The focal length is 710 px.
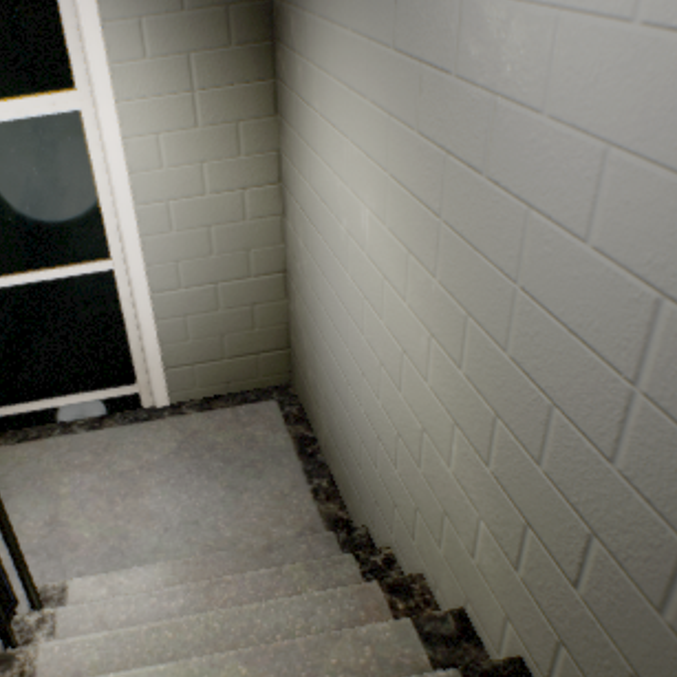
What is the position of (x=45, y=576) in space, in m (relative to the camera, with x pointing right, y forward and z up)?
(-1.38, 3.03, -1.12)

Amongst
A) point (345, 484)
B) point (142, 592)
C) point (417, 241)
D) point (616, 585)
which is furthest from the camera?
point (345, 484)

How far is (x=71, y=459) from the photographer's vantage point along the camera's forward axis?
149 inches

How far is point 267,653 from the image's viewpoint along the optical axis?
6.38 ft

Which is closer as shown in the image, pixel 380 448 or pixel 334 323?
pixel 380 448

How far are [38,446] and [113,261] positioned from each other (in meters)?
1.17

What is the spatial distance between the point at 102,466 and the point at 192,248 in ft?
4.28

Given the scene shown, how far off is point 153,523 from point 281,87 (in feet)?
7.18

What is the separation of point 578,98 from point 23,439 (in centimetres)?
361

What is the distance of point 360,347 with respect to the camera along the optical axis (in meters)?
2.81

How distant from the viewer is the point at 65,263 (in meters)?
3.85

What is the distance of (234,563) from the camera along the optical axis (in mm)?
2910

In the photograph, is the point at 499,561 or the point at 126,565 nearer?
the point at 499,561

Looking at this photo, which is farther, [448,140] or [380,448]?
[380,448]

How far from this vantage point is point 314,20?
9.15 feet

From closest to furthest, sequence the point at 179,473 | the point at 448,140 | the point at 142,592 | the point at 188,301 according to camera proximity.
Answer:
1. the point at 448,140
2. the point at 142,592
3. the point at 179,473
4. the point at 188,301

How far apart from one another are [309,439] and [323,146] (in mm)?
1668

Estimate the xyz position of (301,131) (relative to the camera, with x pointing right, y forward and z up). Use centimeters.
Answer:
(-19, 324, 88)

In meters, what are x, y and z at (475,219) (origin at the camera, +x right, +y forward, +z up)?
(0.29, 1.73, 0.26)

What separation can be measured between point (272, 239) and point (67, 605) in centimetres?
224

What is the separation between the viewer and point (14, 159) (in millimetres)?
3526

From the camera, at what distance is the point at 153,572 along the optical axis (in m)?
2.85

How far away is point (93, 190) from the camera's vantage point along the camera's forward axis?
3722mm
